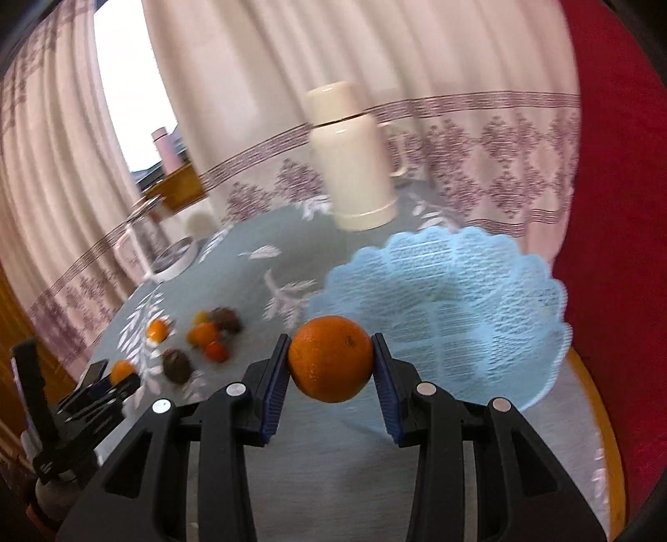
In an unaltered print of this photo, which half, left or right, should you tell a friend to check for the part of the pale blue lattice plastic basket at <473, 311>?
Answer:
right
If the round orange at <329, 356> slid into the smaller orange at <121, 369>, which way would the smaller orange at <121, 369> get knocked from the camera's view, left or right?
Answer:
left
Does dragging the pale blue lattice plastic basket at <473, 311> leftward take it away from the middle of the image?
Answer:
no
If the round orange at <329, 356> and the smaller orange at <121, 369> were packed in a box in reverse order from how the photo shows them, which side would the smaller orange at <121, 369> be on, right or left?
Answer:
right
If a depth cutoff kept only the closer of the smaller orange at <121, 369> and the round orange at <329, 356>, would the smaller orange at <121, 369> be cut out?
Answer:
yes
